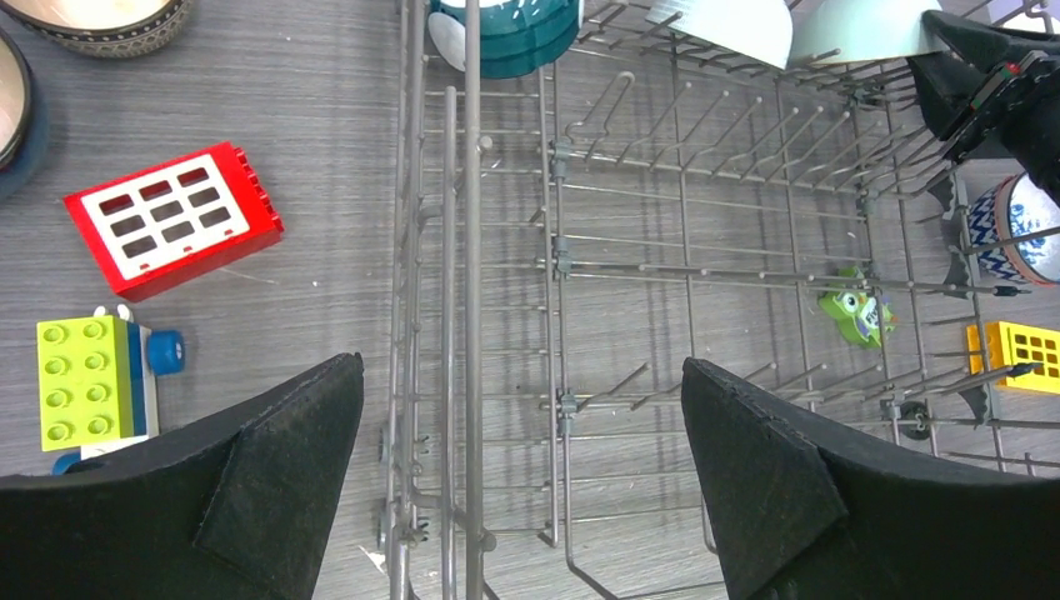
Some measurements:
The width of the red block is 6.9 cm.
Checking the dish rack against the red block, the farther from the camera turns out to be the dish rack.
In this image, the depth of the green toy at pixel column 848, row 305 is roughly 49.3 cm.
